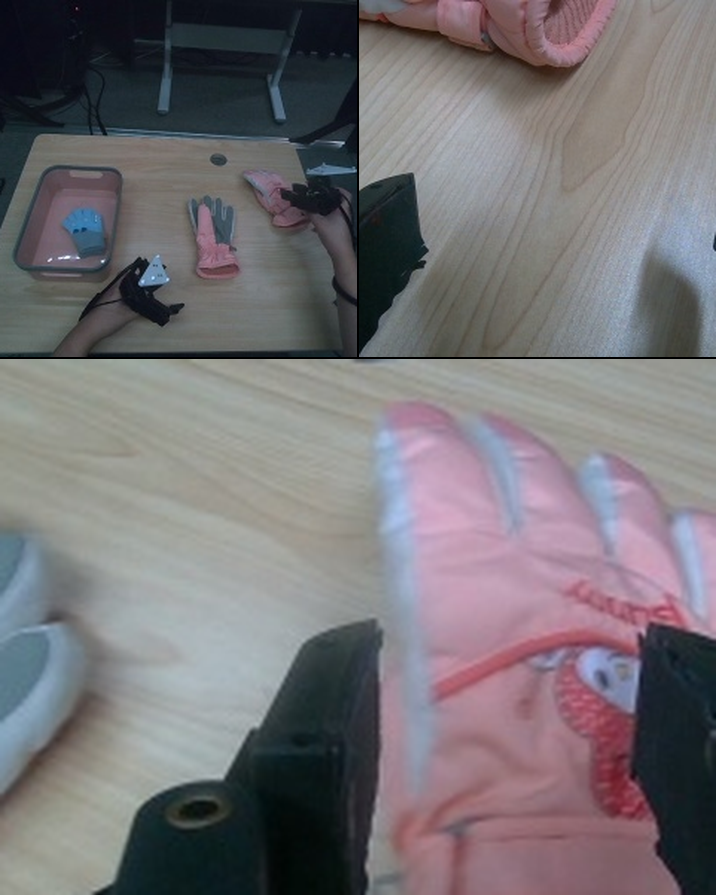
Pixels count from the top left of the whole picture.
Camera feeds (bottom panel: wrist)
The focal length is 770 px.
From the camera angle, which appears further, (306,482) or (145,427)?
(145,427)

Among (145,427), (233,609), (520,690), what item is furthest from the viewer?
(145,427)

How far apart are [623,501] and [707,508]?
56mm

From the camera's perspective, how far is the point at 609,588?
17.6cm

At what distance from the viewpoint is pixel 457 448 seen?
19.9cm

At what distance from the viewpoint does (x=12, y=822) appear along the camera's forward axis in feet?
0.68

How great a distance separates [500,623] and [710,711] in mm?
90

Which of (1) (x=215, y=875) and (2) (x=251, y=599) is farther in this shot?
(2) (x=251, y=599)

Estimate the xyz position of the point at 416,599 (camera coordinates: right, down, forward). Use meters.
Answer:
(0.013, -0.006, 0.172)

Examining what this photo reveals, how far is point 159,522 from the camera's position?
0.26m

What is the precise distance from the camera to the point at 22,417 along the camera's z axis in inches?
11.75

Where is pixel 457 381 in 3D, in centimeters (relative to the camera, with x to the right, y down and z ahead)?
(3.8, -9.2, 28.6)

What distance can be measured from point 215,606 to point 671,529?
0.14 meters

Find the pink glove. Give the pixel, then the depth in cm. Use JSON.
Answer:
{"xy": [534, 759], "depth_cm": 15.6}

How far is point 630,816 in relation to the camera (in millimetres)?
147

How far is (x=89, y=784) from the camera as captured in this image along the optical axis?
0.690ft

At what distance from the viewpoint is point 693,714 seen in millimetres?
81

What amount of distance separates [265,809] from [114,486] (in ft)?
0.73
